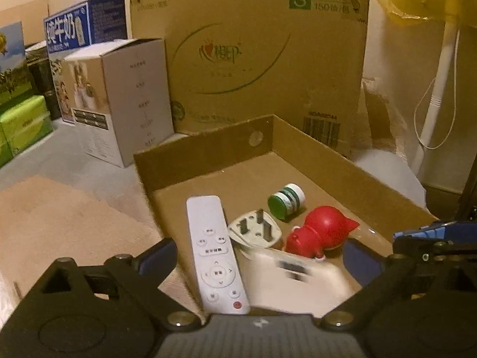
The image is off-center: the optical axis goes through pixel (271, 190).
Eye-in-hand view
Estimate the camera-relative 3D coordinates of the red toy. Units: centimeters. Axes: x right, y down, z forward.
6.1, 5.1, 24.5
